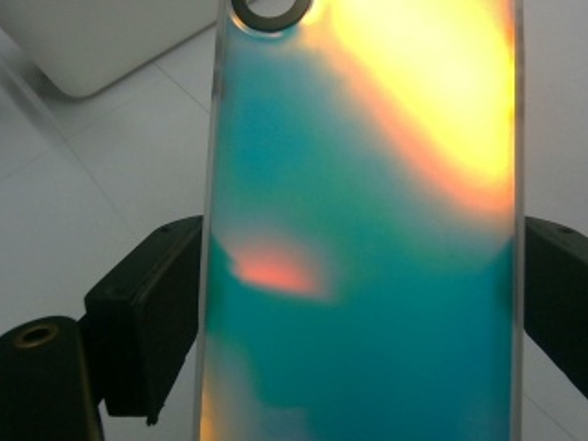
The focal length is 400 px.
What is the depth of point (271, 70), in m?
0.09
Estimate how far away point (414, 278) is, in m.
0.08
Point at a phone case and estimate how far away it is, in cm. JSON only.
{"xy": [362, 239], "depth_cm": 8.2}
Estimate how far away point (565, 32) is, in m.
0.30
